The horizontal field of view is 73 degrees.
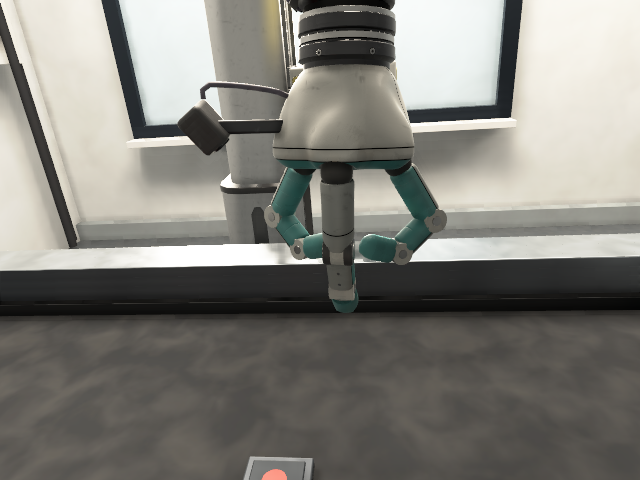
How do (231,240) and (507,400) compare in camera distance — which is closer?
(507,400)

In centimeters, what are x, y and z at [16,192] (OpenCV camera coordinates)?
(-190.1, -29.7, 271.3)

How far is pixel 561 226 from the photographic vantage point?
2921 mm

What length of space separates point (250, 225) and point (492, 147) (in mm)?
2255

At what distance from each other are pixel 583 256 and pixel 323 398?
35.8 cm

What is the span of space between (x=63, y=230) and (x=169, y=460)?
10.651 ft

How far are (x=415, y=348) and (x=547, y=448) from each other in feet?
0.539

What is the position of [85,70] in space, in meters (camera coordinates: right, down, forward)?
(-1.549, -1.119, 2.861)

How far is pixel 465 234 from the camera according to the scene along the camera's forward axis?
2.910 metres

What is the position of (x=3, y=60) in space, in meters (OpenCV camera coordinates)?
(-1.780, -1.010, 2.437)

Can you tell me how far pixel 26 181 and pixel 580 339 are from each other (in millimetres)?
3216

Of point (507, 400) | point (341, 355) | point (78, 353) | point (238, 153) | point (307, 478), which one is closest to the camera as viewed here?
point (307, 478)

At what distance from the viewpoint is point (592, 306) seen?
0.539m

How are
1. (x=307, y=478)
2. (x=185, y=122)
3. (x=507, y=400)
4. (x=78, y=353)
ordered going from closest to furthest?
1. (x=185, y=122)
2. (x=307, y=478)
3. (x=507, y=400)
4. (x=78, y=353)

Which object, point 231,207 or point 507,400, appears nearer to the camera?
point 507,400

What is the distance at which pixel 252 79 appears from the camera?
3.134 ft

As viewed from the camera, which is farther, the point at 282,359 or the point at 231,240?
the point at 231,240

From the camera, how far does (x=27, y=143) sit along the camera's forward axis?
281.3cm

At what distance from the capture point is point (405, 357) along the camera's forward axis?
48.5 centimetres

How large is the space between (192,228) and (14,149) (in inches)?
46.59

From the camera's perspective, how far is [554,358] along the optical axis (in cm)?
46.7

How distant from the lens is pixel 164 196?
3.171m

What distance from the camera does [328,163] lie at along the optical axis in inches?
9.55
